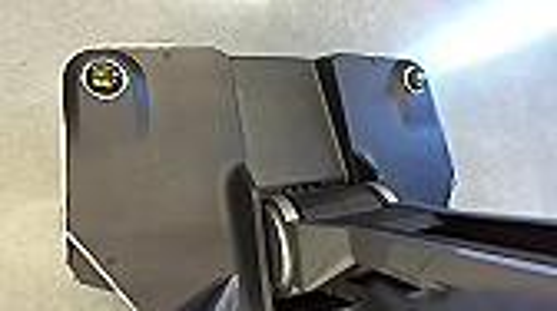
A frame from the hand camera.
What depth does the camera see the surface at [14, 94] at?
Around 23.9 inches.

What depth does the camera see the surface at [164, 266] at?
Around 15.0 inches.

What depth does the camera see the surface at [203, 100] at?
Around 17.4 inches.

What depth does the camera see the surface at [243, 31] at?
Around 31.5 inches.

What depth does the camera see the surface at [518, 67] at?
Around 47.9 inches.

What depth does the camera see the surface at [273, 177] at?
Around 19.0 inches.

